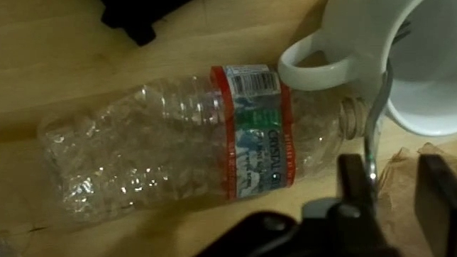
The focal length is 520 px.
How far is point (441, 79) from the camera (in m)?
0.309
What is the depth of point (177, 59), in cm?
30.6
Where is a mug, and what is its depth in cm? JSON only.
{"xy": [424, 18], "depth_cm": 32.1}
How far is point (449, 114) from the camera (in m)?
0.282
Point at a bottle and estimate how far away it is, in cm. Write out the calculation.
Location: (220, 135)
Endpoints: (191, 76), (218, 197)
Size in pixels = √((218 − 191)² + (197 − 76)²) = 124 px
True size ≈ 7.6 cm
Depth = focal length × true size ÷ size in pixels = 520 × 7.6 ÷ 124 = 31.9 cm
